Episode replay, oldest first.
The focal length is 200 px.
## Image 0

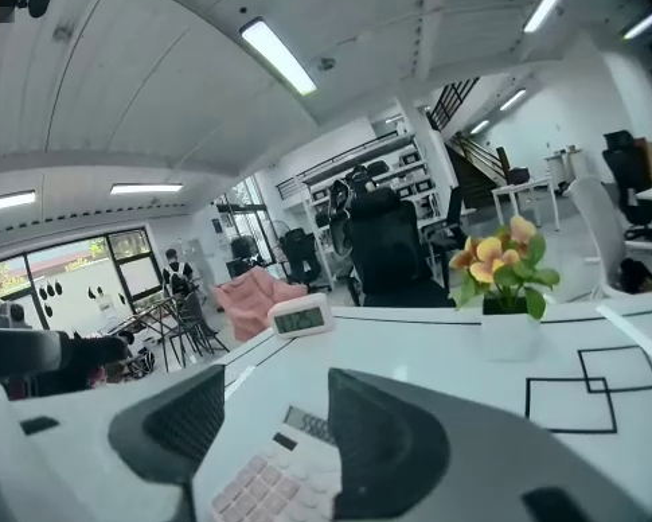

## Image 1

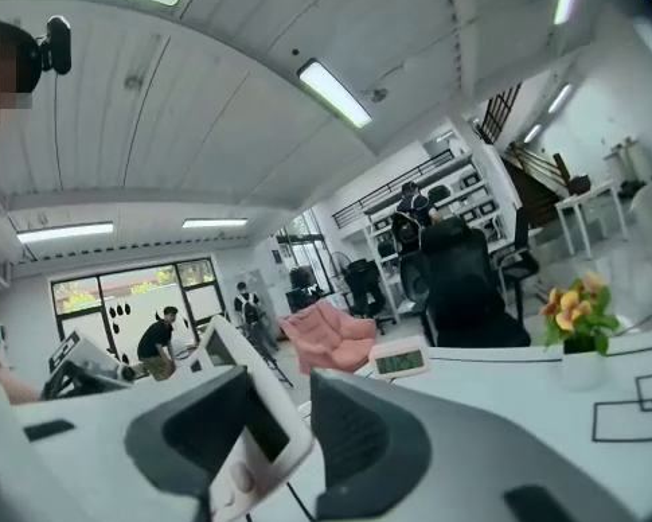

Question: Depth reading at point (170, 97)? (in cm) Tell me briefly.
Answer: The z-distance from the camera to point (170, 97) is 109 cm.

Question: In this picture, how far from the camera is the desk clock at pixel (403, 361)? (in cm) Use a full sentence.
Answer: The image puts the desk clock at pixel (403, 361) at a depth of 44 cm.

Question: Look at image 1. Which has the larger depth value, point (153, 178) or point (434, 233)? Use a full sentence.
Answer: Of point (153, 178) and point (434, 233), the camera is farther from point (153, 178).

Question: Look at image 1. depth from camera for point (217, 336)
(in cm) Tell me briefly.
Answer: Measured from the camera, point (217, 336) is 12 cm away.

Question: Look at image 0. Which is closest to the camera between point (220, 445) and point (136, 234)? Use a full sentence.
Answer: Of the two, point (220, 445) and point (136, 234), the one nearest the camera is point (220, 445).

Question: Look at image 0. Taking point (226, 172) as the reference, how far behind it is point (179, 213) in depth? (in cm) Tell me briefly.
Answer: Depth-wise, point (179, 213) exceeds point (226, 172) by 53 cm.

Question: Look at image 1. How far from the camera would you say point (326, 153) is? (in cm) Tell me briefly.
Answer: Point (326, 153) has a depth from the camera of 296 cm.

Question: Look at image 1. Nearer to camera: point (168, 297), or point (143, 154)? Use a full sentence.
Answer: Out of point (168, 297) and point (143, 154), closest to the camera is point (143, 154).

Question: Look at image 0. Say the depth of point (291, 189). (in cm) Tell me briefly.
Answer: The image puts point (291, 189) at a depth of 470 cm.

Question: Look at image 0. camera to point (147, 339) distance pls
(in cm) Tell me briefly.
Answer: Point (147, 339) sits 251 cm from the camera.

